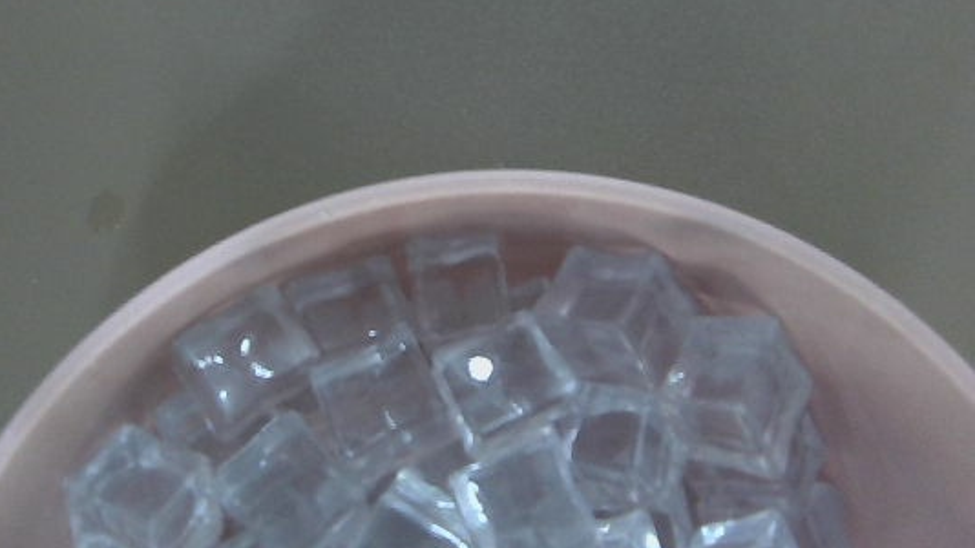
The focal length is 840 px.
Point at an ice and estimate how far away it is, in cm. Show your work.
Position in the image: (145, 512)
Edges: (77, 474), (213, 545)
Size in the image = √((213 − 77)² + (545 − 474)²) = 153 px
Actual size ≈ 3.1 cm
Distance = focal length × actual size / size in the image = 840 × 3.1 / 153 = 17.0 cm
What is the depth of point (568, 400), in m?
0.178
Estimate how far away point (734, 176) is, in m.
0.235
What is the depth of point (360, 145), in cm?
23.6
